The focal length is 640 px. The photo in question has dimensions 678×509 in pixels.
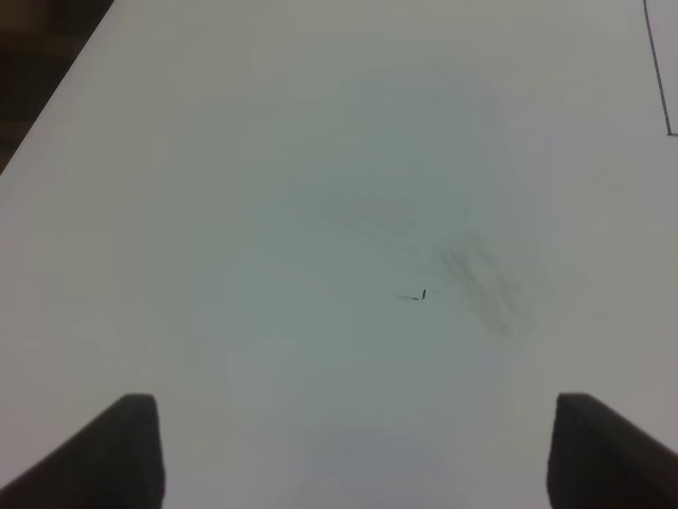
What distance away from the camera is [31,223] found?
433 mm

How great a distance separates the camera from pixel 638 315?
0.41 meters

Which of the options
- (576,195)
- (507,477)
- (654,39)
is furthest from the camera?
(654,39)

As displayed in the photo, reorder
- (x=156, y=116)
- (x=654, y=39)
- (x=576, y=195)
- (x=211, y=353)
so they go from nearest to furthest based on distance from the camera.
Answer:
(x=211, y=353) < (x=576, y=195) < (x=156, y=116) < (x=654, y=39)

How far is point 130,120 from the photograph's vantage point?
0.49 meters

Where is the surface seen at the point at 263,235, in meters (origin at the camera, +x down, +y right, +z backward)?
(-0.010, -0.050, -0.432)

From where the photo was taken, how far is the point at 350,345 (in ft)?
1.28

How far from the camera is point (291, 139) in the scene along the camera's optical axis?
48.2cm

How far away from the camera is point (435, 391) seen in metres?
0.37

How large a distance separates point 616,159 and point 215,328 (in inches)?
12.36

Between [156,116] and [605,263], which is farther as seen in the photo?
[156,116]

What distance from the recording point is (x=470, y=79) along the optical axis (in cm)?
52.4

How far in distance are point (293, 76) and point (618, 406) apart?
1.100 ft

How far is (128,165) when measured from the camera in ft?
1.52

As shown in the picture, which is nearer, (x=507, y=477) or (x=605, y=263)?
(x=507, y=477)

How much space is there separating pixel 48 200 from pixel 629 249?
0.39 metres

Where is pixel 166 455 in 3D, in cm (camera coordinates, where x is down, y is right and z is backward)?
(10.9, -9.1, -34.8)

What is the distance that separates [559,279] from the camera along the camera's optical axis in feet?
1.38

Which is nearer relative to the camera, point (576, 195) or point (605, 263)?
point (605, 263)

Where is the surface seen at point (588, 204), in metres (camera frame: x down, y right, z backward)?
(-0.033, 0.176, -0.455)

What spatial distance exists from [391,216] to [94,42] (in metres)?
0.29

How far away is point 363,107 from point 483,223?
13.6 centimetres

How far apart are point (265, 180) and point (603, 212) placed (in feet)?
0.78
